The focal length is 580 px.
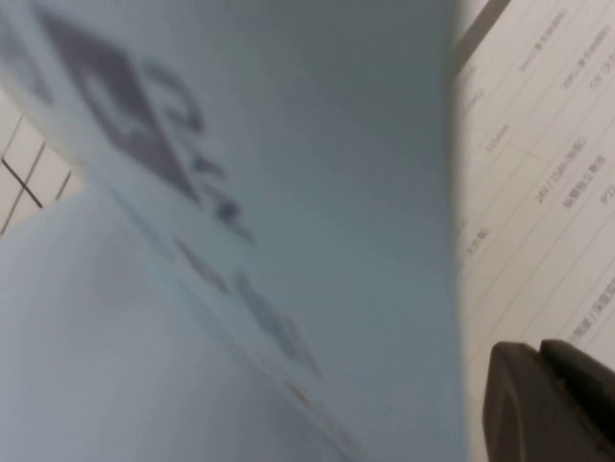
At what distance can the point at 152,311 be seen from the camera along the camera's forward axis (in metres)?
0.26

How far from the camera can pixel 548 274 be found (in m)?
0.17

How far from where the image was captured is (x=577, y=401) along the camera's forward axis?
0.09 meters

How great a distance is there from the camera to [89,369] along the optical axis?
24.5cm

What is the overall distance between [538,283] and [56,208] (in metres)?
0.25

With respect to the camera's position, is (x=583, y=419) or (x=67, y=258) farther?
(x=67, y=258)

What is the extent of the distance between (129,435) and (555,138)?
0.604ft

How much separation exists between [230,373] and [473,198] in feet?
0.39

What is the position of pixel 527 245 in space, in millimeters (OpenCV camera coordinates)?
(66, 2, 173)

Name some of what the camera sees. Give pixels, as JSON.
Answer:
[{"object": "page", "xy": [287, 192]}]

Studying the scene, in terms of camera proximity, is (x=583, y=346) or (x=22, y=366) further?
(x=22, y=366)

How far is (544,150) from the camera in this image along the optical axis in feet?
0.59

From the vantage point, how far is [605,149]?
0.17 metres

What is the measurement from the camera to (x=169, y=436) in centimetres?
22.0

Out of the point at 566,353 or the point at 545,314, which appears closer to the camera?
the point at 566,353

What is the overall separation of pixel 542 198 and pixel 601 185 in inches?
0.62

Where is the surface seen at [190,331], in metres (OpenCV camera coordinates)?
(-0.048, 0.040, 0.250)

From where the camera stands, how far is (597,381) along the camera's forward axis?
92 mm
